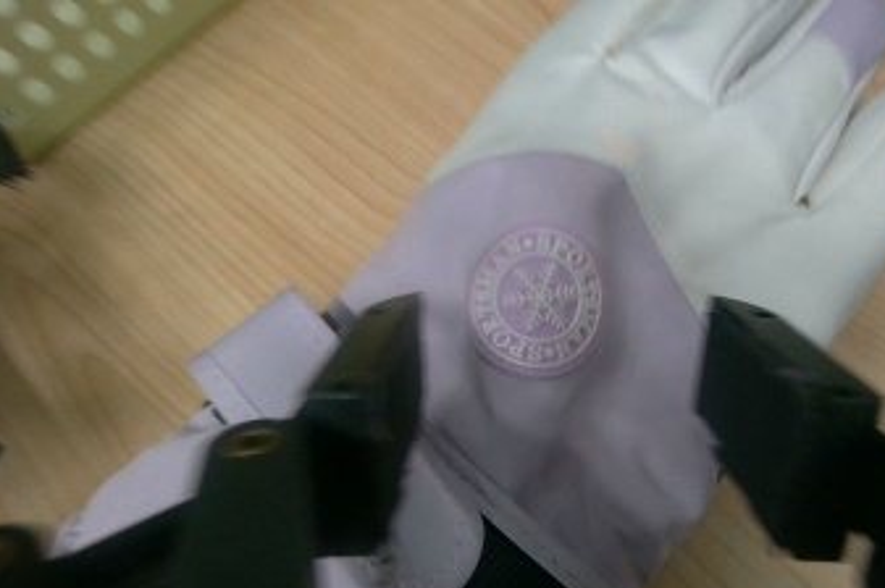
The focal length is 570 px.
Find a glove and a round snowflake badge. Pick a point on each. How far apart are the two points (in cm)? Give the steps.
Glove: pixel (670, 174), depth ≈ 12.4 cm
Round snowflake badge: pixel (537, 300), depth ≈ 10.9 cm
Difference in the image plane ≈ 4.1 cm
Depth difference = 12.4 − 10.9 = 1.5 cm
Straight-line distance = √(difference in the image plane² + depth difference²) = √(4.1² + 1.5²) = 4.4 cm
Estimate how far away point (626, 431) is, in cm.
11.0
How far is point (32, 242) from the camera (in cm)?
22.4
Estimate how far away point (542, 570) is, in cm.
9.8
